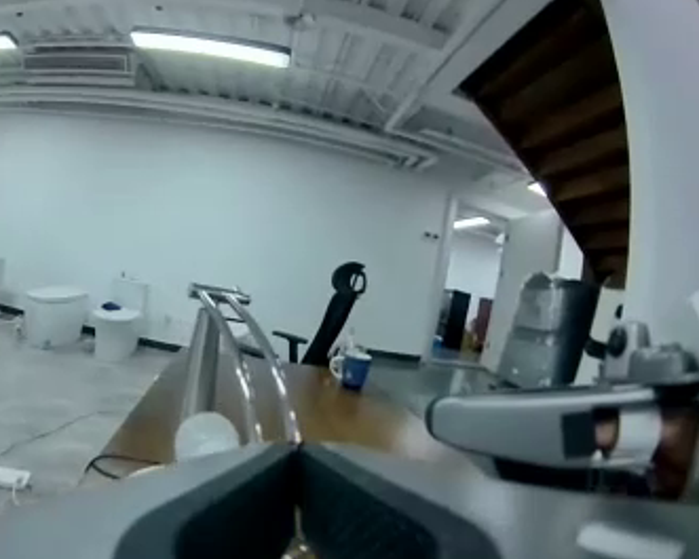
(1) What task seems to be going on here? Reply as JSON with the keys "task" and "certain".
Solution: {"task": "unclear; the gripper is at a tabletop but isn't visibly holding anything", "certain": false}
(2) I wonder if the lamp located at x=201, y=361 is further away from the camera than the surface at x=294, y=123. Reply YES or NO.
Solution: NO
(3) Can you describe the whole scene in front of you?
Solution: I'm looking across a wooden tabletop with some metal equipment on it, in a large room with white walls and an exposed ceiling with strip lighting. A black office chair stands beyond the table, and two white toilet-like fixtures are over by the wall on the left. On the right there is an open doorway, with the underside of a wooden staircase above.
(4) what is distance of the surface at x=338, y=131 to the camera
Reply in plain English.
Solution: The photo places the surface at x=338, y=131 at a depth of 287 cm.
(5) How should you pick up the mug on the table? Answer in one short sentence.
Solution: Grip it gently by its handle or around its sides and keep it upright in case there is something in it.
